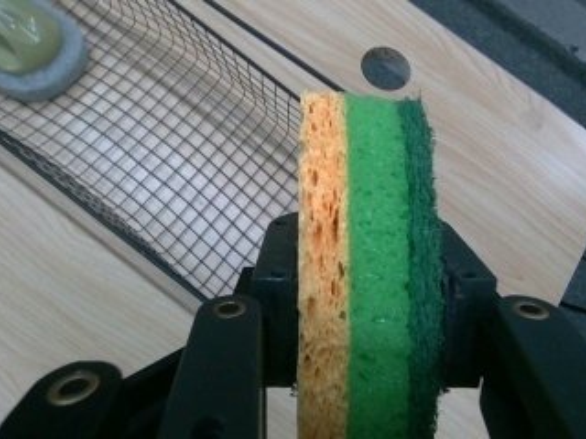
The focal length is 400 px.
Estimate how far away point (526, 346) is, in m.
0.062
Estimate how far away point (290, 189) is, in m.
0.333
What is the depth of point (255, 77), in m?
0.354
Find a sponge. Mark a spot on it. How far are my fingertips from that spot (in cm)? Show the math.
Where the fingertips would meet: pixel (353, 242), depth ≈ 11.2 cm
Sponge: pixel (368, 225), depth ≈ 7.2 cm
Ahead = object depth − fingertip depth = 7.2 − 11.2 = -4.0 cm
Right of the fingertips ≈ 0.0 cm
Down from the fingertips ≈ -0.5 cm
Straight-line distance = √(ahead² + right² + down²) = √((-4.0)² + 0.0² + (-0.5)²) = 4.0 cm
